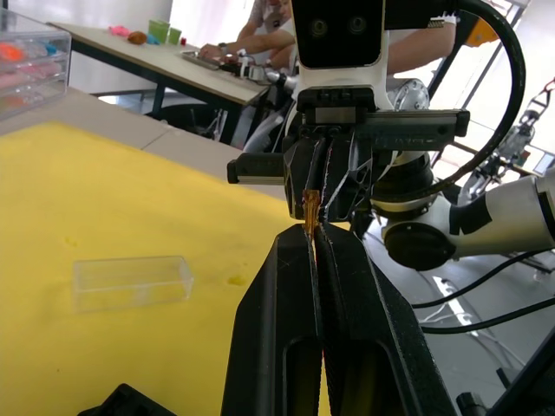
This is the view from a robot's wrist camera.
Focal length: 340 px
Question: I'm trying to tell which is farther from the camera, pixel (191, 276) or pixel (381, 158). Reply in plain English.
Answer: Pixel (191, 276) is more distant.

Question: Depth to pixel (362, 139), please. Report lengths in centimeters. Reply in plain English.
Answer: It's about 16.3cm away.

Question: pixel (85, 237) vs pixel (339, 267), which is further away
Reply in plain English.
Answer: Looks like pixel (85, 237).

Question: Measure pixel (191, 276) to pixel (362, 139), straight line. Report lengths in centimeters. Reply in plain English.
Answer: The distance is about 22.4cm.

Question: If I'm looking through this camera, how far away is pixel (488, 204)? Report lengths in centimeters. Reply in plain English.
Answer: Roughly 32.4cm.

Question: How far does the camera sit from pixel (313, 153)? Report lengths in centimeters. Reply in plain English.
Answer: 13.9cm or so.

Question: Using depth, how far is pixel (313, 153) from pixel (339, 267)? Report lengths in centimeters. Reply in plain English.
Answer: It's about 7.5cm.

